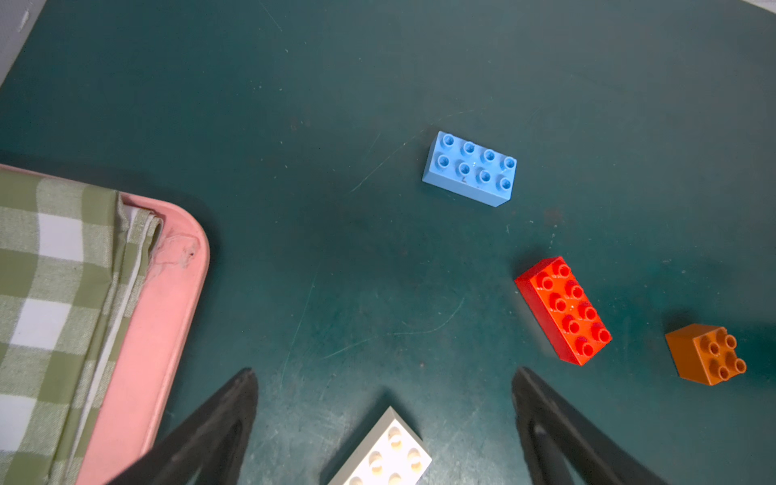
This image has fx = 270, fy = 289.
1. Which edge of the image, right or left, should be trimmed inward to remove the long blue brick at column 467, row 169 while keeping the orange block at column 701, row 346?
left
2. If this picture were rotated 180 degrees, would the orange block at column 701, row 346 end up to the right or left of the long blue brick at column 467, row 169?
left
